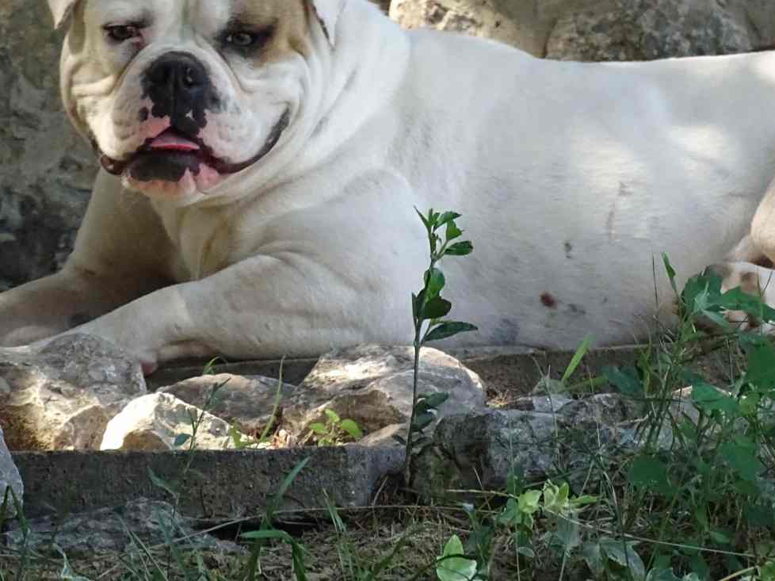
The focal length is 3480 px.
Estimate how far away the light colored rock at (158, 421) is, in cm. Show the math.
Edges: (103, 434), (232, 429)
Actual size ≈ 20.5 cm
Apparent size = sqrt((232 - 103)^2 + (434 - 429)^2) = 129 px
Depth = focal length * actual size / apparent size = 3480 * 20.5 / 129 = 553.0 cm
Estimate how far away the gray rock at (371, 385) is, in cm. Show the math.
Edges: (285, 403), (485, 392)
Actual size ≈ 33.6 cm
Apparent size = sqrt((485 - 285)^2 + (403 - 392)^2) = 200 px
Depth = focal length * actual size / apparent size = 3480 * 33.6 / 200 = 584.6 cm
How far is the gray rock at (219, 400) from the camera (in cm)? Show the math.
Edges: (176, 382), (272, 430)
Actual size ≈ 18.6 cm
Apparent size = sqrt((272 - 176)^2 + (430 - 382)^2) = 107 px
Depth = focal length * actual size / apparent size = 3480 * 18.6 / 107 = 604.9 cm
